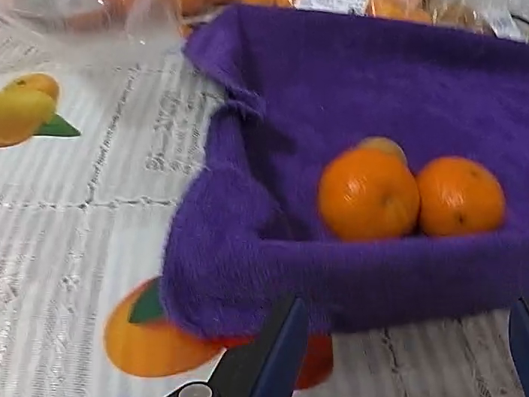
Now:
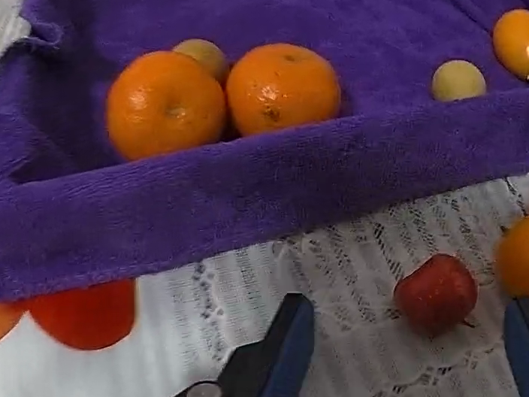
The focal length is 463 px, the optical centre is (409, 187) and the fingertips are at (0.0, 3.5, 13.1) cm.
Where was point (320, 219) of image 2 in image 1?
[485, 307]
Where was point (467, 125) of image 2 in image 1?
out of view
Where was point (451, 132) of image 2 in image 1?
out of view
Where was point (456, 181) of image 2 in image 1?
out of view
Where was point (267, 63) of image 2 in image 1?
[455, 175]
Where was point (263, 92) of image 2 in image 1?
[453, 198]
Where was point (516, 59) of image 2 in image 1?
out of view
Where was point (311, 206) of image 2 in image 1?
[485, 297]
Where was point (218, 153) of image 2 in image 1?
[434, 248]
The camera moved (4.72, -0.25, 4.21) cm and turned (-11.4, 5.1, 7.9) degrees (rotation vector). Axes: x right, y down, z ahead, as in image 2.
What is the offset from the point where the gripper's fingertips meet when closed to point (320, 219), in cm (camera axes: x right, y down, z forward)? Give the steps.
Same point in image 1: (485, 307)
Lens distortion: small
Without the rotation = (485, 307) rotated by (11.4, -5.1, -7.9) degrees = (451, 204)
Parallax in x = 451 - 320 = 131 px
Pixels from centre = 451 - 409 = 42 px
Depth = (focal length * move right - pixels from centre * move ahead) / parallax = (463 * 4.72 - 42 * 4.21) / 131 = (2185.36 - 176.82) / 131 = 2008.54 / 131 = 15.3 cm
Right of the camera = (x - centre x) * depth / focal length = (320 - 409) * 15.3 / 463 = -2.9 cm
Down from the camera = (y - centre y) * depth / focal length = (219 - 187) * 15.3 / 463 = 1.1 cm
From the fingertips = (right, down, depth) - fingertips = (-2.9, 1.1, 15.3) - (0.0, 3.5, 13.1) = (-2.9, -2.4, 2.2) cm
Would closing now pinch that exact spot? no
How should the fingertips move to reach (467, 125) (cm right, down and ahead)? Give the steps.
Same point in image 1: out of view, so can't triangulate
Estimated depth ~ 15.8 cm
Right of the camera = (x - centre x) * depth / focal length = (467 - 409) * 15.8 / 463 = 2.0 cm
Down from the camera = (y - centre y) * depth / focal length = (125 - 187) * 15.8 / 463 = -2.1 cm
From the fingertips = (right, down, depth) - fingertips = (2.0, -2.1, 15.8) - (0.0, 3.5, 13.1) = (2.0, -5.6, 2.7) cm
Would closing now pinch that exact spot? no
